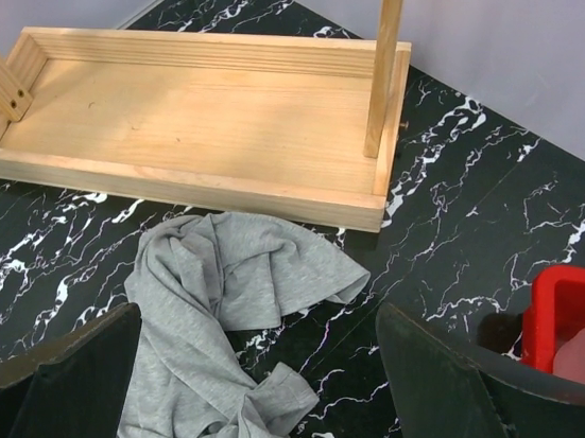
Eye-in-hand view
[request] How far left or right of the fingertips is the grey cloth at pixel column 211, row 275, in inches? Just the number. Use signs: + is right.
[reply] -1.9
